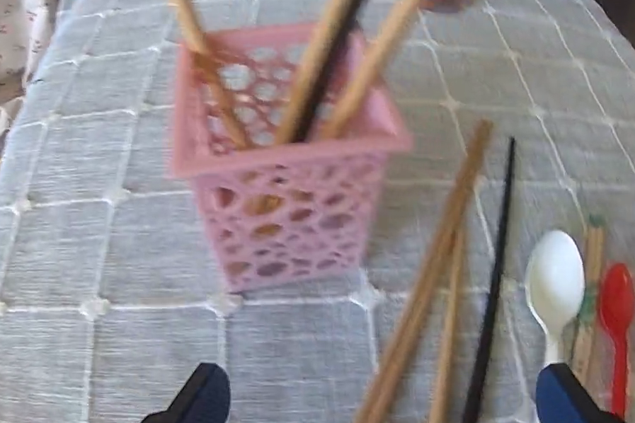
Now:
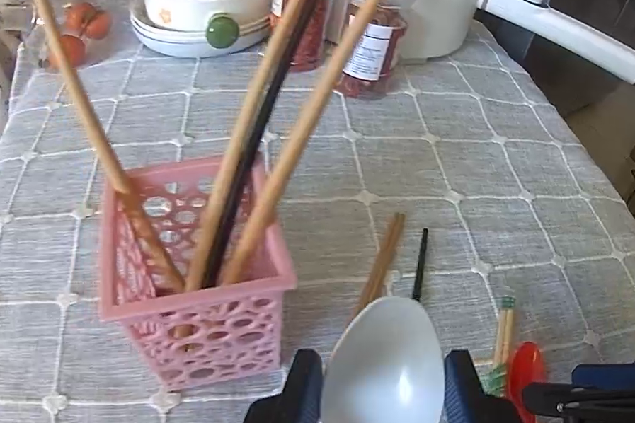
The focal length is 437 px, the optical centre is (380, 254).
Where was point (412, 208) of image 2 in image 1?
[498, 118]
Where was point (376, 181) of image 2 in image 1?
[460, 89]
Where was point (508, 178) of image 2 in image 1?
[590, 101]
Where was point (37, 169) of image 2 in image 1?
[88, 70]
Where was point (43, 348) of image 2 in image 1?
[86, 248]
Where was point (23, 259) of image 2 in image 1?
[69, 157]
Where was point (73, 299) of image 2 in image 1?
[124, 195]
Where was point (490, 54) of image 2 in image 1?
out of view
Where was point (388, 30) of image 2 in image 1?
out of view
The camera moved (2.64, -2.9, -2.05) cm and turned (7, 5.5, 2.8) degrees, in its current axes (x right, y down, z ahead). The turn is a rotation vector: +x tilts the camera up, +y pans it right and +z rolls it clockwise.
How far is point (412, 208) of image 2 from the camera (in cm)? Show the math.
Match in image 1: (498, 118)
Lens distortion: too large to triangulate
Estimated depth ≈ 32.9 cm
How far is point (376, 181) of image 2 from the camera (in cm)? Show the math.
Match in image 1: (460, 89)
Lens distortion: too large to triangulate
Estimated depth ≈ 33.8 cm
